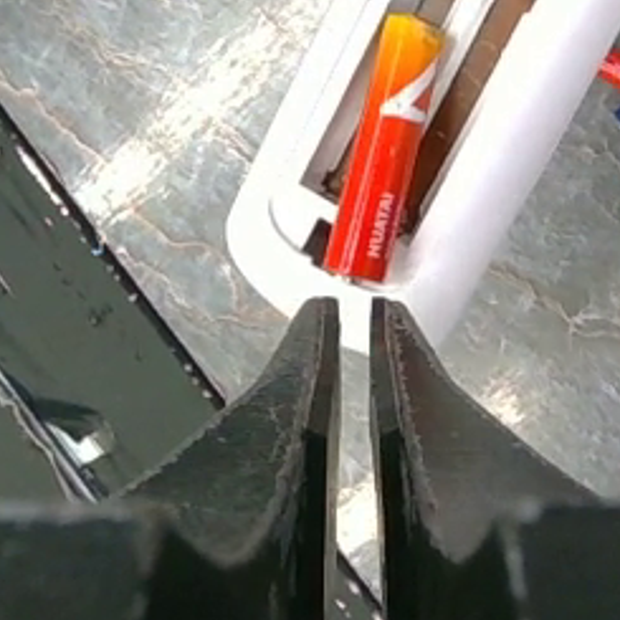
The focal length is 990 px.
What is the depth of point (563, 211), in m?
0.325
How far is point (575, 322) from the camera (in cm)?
32.7
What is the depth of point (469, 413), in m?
0.099
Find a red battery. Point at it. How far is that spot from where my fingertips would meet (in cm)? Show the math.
Where the fingertips would meet: at (350, 318), depth ≈ 14.9 cm
Red battery: at (396, 120), depth ≈ 15.6 cm
Ahead = object depth - fingertip depth = 15.6 - 14.9 = 0.7 cm
Right of the fingertips ≈ 0.7 cm
Down from the fingertips ≈ -3.0 cm
Straight-line distance = sqrt(ahead^2 + right^2 + down^2) = sqrt(0.7^2 + 0.7^2 + (-3.0)^2) = 3.2 cm
